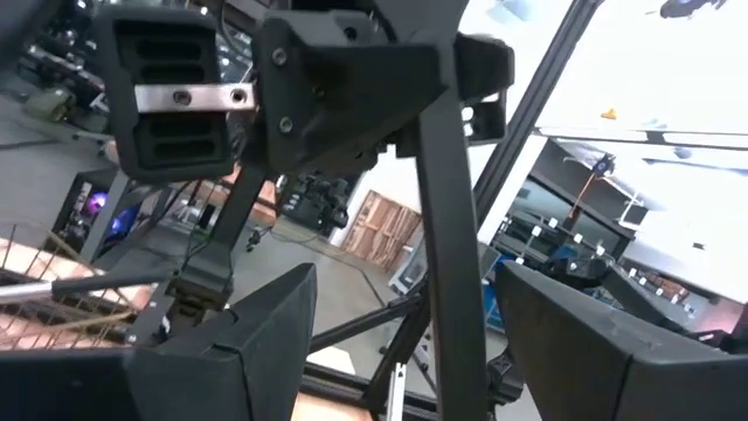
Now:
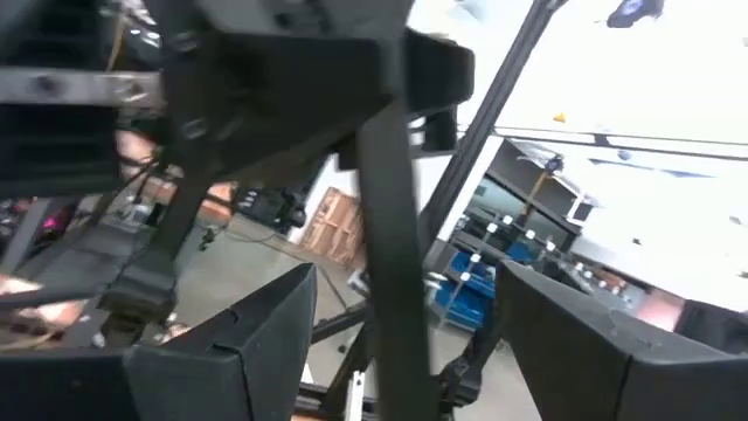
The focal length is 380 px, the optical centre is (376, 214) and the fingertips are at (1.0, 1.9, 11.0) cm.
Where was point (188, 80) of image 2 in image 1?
[280, 86]
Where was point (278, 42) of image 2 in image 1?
[354, 52]
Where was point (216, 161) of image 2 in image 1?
[303, 149]
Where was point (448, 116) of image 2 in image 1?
[498, 105]
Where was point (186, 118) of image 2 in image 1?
[278, 116]
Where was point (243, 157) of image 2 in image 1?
[324, 144]
